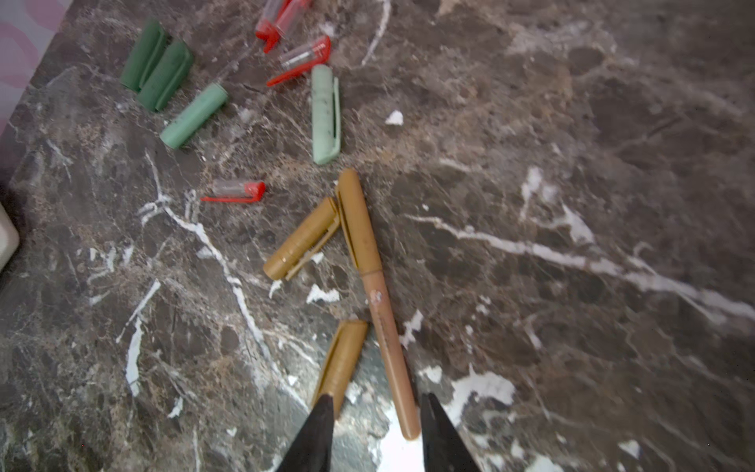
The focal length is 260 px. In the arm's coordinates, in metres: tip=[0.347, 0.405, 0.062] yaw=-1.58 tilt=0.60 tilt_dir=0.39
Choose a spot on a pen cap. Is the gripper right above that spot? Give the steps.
Pen cap: at (344, 351)
Spot straight below the gripper: (397, 349)
Offset right in the picture ~ -0.028 m
Offset up in the picture ~ -0.003 m
Picture right, in the arm's axes = (cos(yaw), sin(yaw)) = (cos(-1.58), sin(-1.58)) = (-0.009, -1.000)
Picture up, in the arm's axes = (-sin(yaw), cos(yaw)) = (1.000, -0.009)
Move = offset right * picture right + offset up * picture up = -0.028 * (-0.009, -1.000) + (-0.003) * (1.000, -0.009) = (-0.003, 0.028) m
Target = tip + move = (0.347, 0.405) + (-0.003, 0.028) = (0.344, 0.433) m
Length of the move = sqrt((-0.003)**2 + 0.028**2) = 0.028 m
Lined up (within 0.02 m)? 0.028 >= 0.02, so no
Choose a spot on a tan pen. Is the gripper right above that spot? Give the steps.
Tan pen: at (352, 207)
Spot straight below the gripper: (397, 349)
Offset right in the picture ~ -0.026 m
Offset up in the picture ~ 0.071 m
Picture right, in the arm's axes = (cos(yaw), sin(yaw)) = (cos(-1.58), sin(-1.58)) = (-0.009, -1.000)
Picture up, in the arm's axes = (-sin(yaw), cos(yaw)) = (1.000, -0.009)
Move = offset right * picture right + offset up * picture up = -0.026 * (-0.009, -1.000) + 0.071 * (1.000, -0.009) = (0.071, 0.025) m
Target = tip + move = (0.347, 0.405) + (0.071, 0.025) = (0.418, 0.430) m
Length of the move = sqrt(0.071**2 + 0.025**2) = 0.075 m
Lined up (within 0.02 m)? 0.075 >= 0.02, so no
